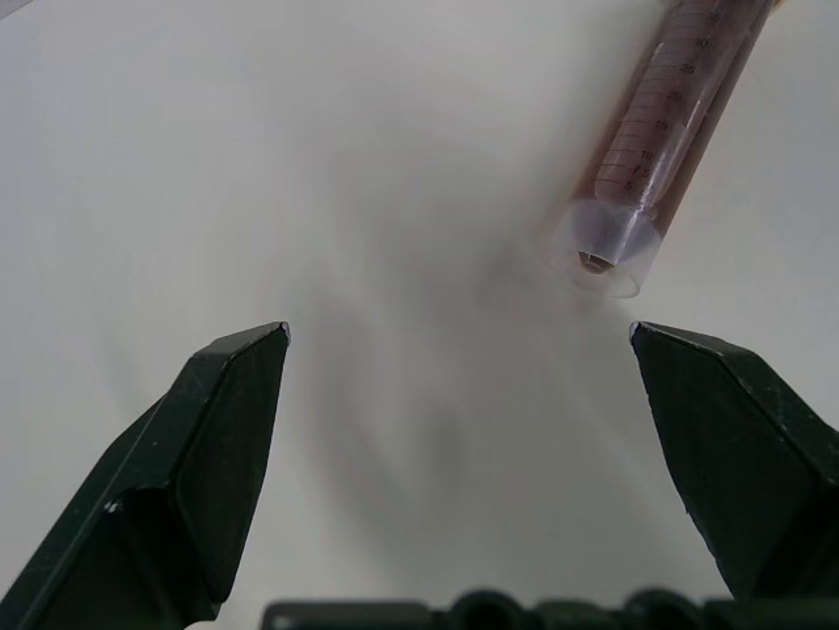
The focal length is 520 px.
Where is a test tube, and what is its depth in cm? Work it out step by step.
Location: (601, 242)
Opposite edges: (615, 114), (700, 154)
Apparent size = sqrt((700 - 615)^2 + (154 - 114)^2) = 94 px
Physical size: about 2.6 cm
Depth = focal length * physical size / apparent size = 520 * 2.6 / 94 = 14.4 cm
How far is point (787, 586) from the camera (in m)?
0.064
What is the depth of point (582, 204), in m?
0.142
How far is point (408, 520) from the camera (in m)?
0.140
